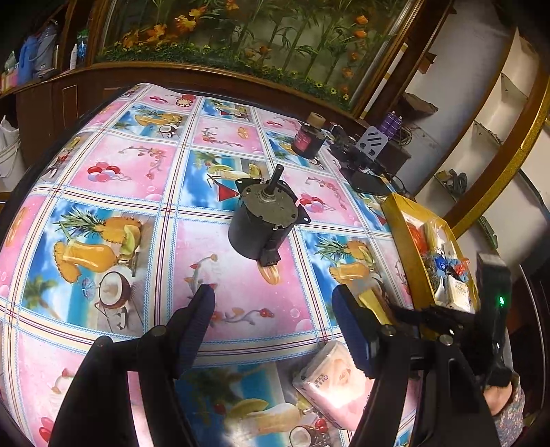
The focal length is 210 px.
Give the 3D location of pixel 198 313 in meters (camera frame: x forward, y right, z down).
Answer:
(0.089, -0.036, 0.042)

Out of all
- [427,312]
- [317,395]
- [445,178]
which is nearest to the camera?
[317,395]

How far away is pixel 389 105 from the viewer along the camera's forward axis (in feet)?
4.212

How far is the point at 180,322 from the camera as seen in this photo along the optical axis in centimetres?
7.8

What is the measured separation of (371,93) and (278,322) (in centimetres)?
160.1

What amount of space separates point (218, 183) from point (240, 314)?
0.572 ft

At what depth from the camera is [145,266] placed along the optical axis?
16.2 centimetres

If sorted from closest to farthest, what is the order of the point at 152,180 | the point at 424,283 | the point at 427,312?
the point at 427,312 → the point at 152,180 → the point at 424,283

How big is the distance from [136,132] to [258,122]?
0.295 meters

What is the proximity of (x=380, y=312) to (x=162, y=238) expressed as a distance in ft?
0.812

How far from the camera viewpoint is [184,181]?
25.2 centimetres

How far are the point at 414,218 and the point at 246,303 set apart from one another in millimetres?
456

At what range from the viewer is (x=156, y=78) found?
838mm

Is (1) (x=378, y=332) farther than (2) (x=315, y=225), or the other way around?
(2) (x=315, y=225)

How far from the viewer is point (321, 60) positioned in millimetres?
1074

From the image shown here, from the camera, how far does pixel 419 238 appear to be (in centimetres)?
33.8

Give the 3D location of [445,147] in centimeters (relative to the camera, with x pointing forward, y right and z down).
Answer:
(117.7, 133.3, -60.8)

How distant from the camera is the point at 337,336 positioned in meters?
0.189

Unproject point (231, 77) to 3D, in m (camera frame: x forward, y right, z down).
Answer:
(0.976, -0.245, -0.829)

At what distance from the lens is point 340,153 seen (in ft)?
1.636

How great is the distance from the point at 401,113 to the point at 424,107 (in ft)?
0.721

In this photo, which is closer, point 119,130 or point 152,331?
point 152,331

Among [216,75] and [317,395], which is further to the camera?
[216,75]
